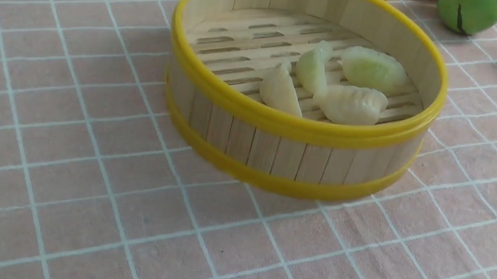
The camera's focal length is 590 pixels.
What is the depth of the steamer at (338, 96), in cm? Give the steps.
Real size ≈ 19.3 cm
Opposite edges: (172, 43), (429, 126)
Apparent size = √((429 − 172)² + (126 − 43)²) = 270 px
Distance from the camera = focal length × real size ÷ apparent size = 590 × 19.3 ÷ 270 = 42.2 cm
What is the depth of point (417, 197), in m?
0.483
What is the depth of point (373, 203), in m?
0.464
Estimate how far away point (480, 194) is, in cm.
50.8
